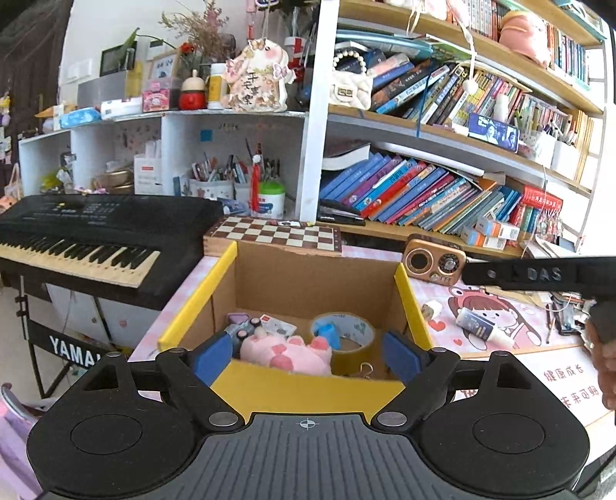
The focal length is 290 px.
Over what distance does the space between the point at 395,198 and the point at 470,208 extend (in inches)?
9.31

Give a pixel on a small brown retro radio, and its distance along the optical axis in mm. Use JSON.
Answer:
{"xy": [433, 264], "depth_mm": 561}

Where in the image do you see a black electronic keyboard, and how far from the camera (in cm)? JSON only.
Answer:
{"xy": [96, 235], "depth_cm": 53.7}

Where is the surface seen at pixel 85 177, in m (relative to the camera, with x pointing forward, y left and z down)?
(0.748, 0.783, -0.310)

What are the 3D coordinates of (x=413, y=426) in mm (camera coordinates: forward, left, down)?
(57, -25, 38)

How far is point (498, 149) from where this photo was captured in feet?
1.904

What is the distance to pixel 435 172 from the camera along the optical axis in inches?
27.37

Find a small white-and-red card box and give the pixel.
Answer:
[275,327]

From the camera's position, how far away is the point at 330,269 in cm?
39.2

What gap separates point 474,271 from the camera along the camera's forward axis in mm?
180

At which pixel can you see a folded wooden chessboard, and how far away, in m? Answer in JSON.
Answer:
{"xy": [275, 235], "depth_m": 0.597}

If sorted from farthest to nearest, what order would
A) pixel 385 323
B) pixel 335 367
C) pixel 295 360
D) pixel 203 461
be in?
1. pixel 385 323
2. pixel 335 367
3. pixel 295 360
4. pixel 203 461

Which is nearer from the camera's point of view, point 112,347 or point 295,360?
point 295,360

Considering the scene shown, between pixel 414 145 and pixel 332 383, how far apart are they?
0.726 meters

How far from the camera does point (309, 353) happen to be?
0.933ft

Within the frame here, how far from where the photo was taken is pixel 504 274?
141 mm

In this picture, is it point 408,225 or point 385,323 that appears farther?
point 408,225

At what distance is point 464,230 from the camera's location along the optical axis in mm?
742

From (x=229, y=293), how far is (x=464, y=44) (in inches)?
30.87

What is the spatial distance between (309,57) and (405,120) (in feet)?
0.876

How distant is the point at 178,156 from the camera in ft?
2.443

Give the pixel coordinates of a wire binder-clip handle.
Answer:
(366, 370)
